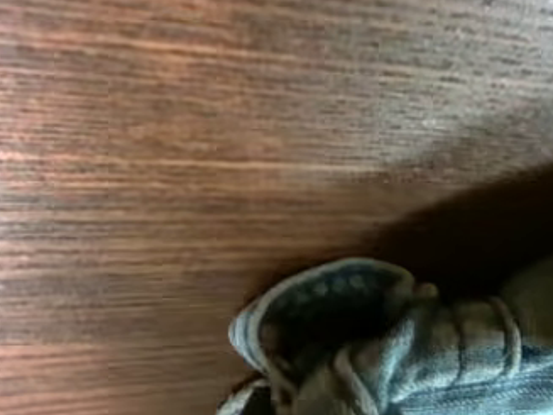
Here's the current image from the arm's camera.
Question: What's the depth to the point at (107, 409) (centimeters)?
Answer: 9.9 cm.

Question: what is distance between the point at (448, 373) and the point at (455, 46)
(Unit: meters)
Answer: 0.051 m.

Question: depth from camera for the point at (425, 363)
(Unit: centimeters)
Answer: 8.5 cm.

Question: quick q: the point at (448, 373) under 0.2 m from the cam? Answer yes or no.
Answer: Yes.

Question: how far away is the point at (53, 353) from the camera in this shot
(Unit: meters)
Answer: 0.088 m.

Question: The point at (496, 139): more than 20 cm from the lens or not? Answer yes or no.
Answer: No.

